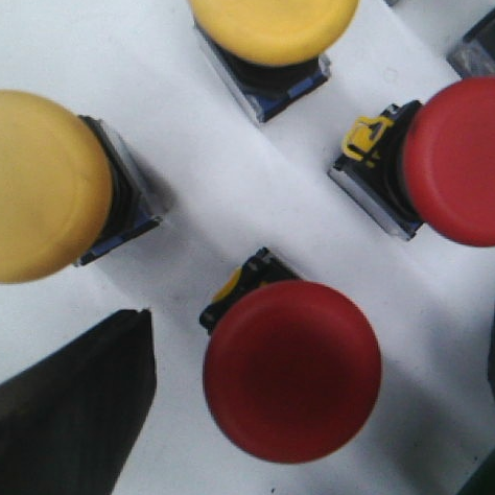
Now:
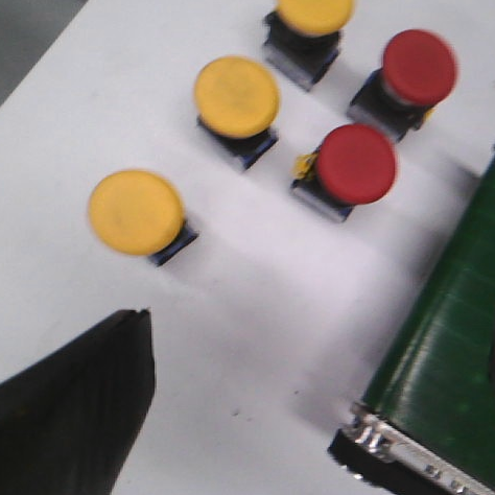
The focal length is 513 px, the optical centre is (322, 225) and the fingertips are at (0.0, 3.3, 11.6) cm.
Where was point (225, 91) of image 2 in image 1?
out of view
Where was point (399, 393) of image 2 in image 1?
out of view
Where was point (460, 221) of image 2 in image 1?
out of view
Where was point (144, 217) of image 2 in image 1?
[19, 213]
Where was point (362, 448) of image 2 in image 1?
out of view
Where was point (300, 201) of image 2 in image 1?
[340, 190]
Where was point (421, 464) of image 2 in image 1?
out of view
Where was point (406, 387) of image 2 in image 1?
out of view
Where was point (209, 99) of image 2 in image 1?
out of view
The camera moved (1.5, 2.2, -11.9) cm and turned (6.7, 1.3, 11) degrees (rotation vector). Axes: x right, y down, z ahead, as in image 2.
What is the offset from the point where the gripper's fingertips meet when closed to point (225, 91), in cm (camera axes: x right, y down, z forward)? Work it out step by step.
Match in image 1: out of view, so can't triangulate
Depth by eye ≈ 22.8 cm
Right of the camera = (x - centre x) · depth / focal length = (225 - 322) · 22.8 / 513 = -4.3 cm
Down from the camera = (y - centre y) · depth / focal length = (91 - 225) · 22.8 / 513 = -6.0 cm
From the fingertips = (right, down, depth) - fingertips = (-4.3, -6.0, 22.8) - (0.0, 3.3, 11.6) = (-4.3, -9.3, 11.2) cm
Between the fingers? no
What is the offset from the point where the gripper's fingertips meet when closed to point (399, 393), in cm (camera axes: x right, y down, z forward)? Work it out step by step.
Match in image 1: out of view, so can't triangulate
Depth by eye ≈ 23.0 cm
Right of the camera = (x - centre x) · depth / focal length = (399 - 322) · 23.0 / 513 = 3.5 cm
Down from the camera = (y - centre y) · depth / focal length = (393 - 225) · 23.0 / 513 = 7.5 cm
From the fingertips = (right, down, depth) - fingertips = (3.5, 7.5, 23.0) - (0.0, 3.3, 11.6) = (3.5, 4.2, 11.4) cm
Between the fingers? no
